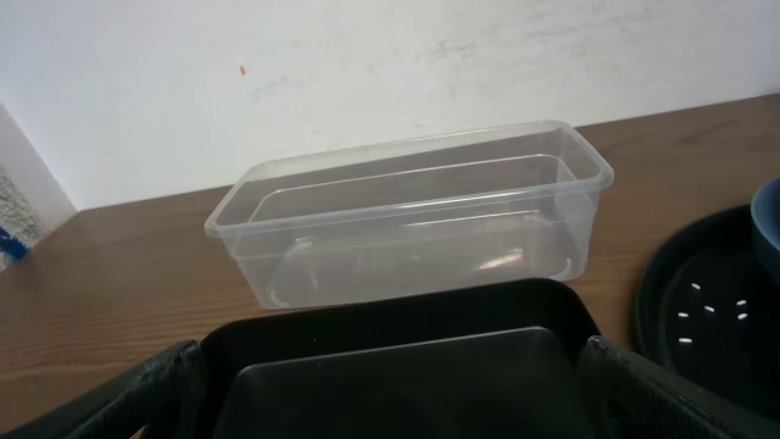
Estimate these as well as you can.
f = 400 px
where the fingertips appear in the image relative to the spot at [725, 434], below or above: Above.
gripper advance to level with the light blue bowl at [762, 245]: 16.1 centimetres.
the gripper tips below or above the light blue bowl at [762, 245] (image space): Below.
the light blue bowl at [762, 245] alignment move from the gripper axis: 25.1 centimetres right, 6.0 centimetres down.
